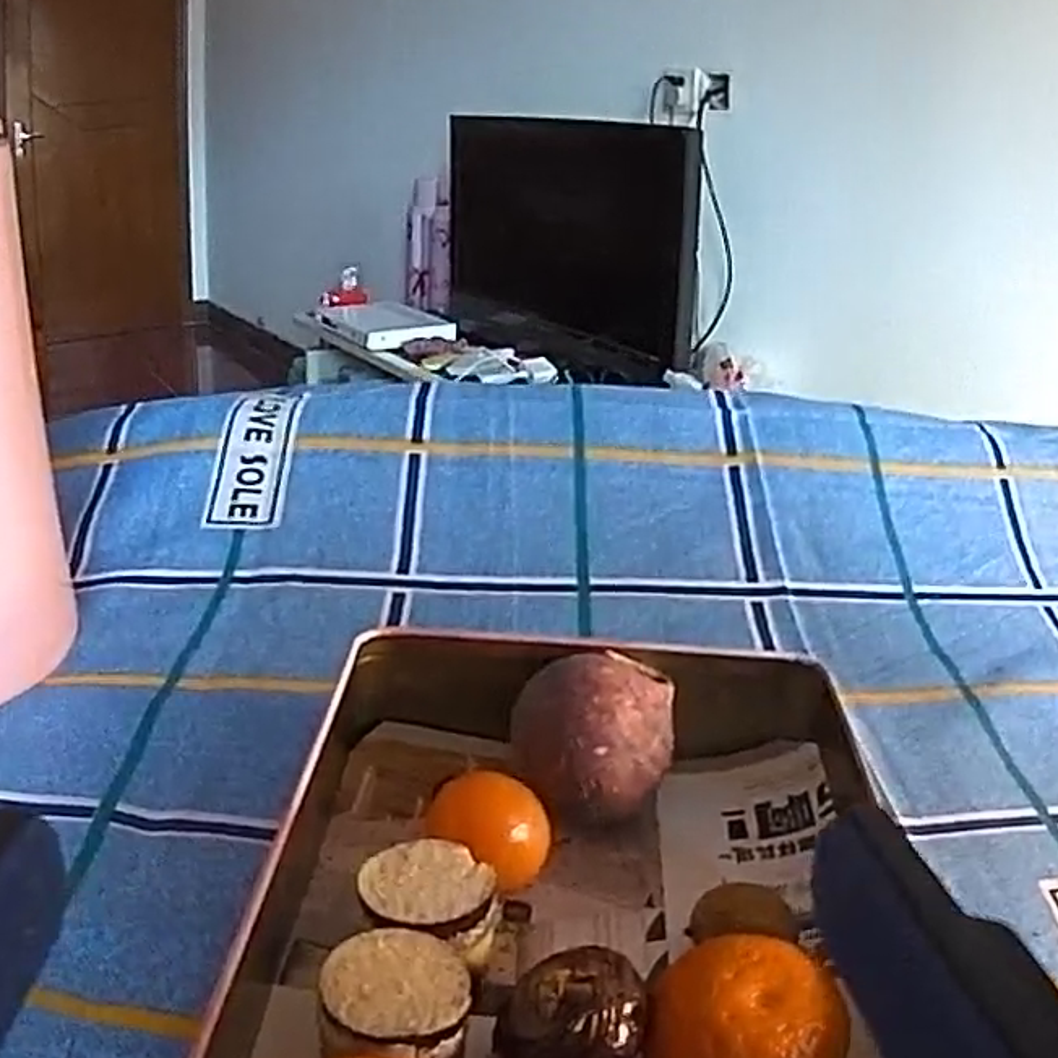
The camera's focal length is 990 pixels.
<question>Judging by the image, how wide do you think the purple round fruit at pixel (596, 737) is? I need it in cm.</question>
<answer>4.7 cm</answer>
